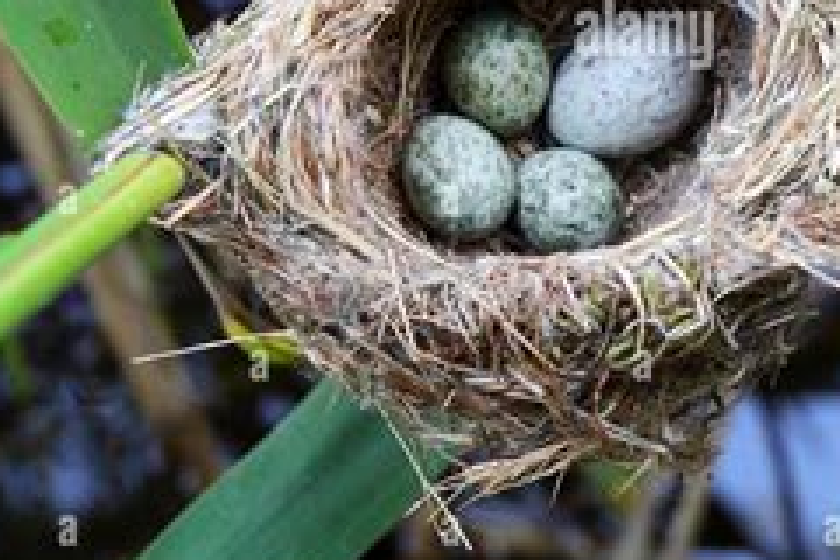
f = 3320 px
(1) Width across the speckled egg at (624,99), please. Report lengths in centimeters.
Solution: 1.5 centimeters
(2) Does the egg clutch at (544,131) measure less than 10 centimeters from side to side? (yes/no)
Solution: yes
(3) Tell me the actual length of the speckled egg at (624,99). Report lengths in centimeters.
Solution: 2.2 centimeters
